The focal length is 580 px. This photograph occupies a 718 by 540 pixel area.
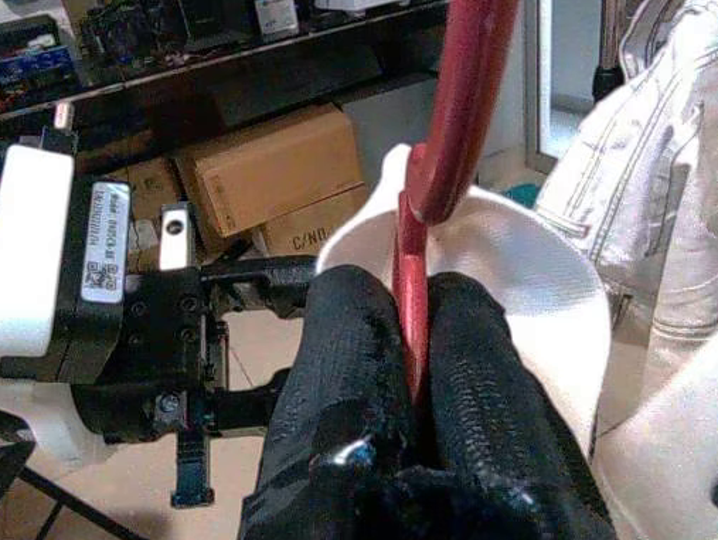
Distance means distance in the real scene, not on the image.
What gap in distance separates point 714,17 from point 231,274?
446 mm

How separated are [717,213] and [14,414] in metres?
0.502

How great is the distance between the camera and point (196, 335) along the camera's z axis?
0.588ft

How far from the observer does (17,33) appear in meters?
1.154

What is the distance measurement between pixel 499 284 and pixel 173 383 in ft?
0.345

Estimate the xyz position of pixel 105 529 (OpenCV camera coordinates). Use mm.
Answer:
(-413, 421, 948)

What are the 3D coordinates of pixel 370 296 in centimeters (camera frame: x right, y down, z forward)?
(0.2, 0.4, 7.8)

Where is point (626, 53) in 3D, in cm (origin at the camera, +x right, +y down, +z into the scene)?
(26.3, -21.3, 55.4)

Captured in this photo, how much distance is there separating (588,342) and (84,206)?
12.1cm

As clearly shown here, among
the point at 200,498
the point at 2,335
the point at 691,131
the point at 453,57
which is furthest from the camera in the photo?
the point at 691,131

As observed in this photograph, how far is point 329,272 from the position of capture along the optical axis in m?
0.091

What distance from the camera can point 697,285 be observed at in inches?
17.56

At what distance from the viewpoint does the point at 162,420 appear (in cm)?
18.1

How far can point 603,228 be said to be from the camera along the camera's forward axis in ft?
1.577

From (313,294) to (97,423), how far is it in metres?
0.127

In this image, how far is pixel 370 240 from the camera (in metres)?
0.110

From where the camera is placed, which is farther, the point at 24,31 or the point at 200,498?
the point at 24,31

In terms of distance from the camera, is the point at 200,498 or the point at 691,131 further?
the point at 691,131

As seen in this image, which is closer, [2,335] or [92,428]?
[2,335]

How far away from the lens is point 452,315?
77 mm

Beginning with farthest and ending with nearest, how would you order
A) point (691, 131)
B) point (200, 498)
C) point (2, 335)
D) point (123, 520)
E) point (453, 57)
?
point (123, 520) > point (691, 131) > point (200, 498) > point (2, 335) > point (453, 57)

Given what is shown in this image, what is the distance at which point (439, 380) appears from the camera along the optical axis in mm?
68

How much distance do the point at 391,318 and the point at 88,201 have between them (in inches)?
3.87
